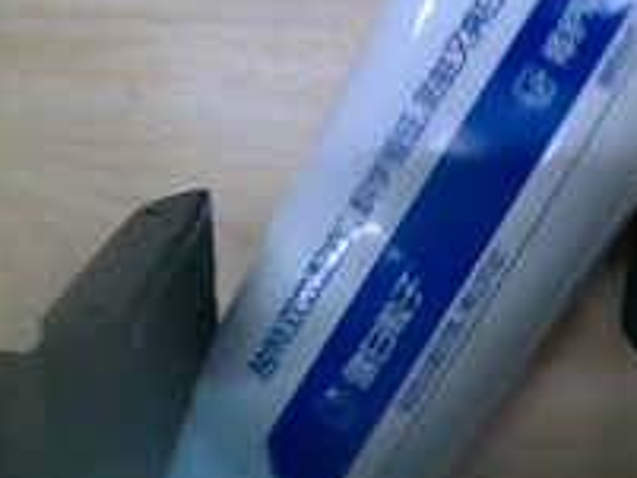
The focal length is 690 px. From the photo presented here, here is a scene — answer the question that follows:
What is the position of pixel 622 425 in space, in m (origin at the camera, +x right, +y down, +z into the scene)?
(0.048, 0.029, 0.106)

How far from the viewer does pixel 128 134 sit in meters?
0.129

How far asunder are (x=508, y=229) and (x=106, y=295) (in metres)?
0.048

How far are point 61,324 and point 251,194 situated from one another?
0.058 metres

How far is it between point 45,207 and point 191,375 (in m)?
0.066

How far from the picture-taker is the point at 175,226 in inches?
3.39

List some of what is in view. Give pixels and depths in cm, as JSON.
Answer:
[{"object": "toothpaste tube", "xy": [514, 118], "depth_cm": 8.6}]

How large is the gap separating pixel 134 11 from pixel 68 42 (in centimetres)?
1.5

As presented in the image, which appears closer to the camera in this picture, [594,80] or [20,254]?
[594,80]

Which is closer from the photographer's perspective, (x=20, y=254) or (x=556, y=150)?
(x=556, y=150)

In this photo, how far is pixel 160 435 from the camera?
2.98 inches

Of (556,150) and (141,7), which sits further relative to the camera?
(141,7)

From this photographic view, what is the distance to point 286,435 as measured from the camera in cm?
9.1

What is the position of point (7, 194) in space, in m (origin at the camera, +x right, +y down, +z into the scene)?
(-0.060, -0.009, 0.137)

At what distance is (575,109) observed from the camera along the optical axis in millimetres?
85

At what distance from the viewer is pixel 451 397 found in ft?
0.296

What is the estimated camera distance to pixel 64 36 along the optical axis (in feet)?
0.433

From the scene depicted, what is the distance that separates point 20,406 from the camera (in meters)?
0.062
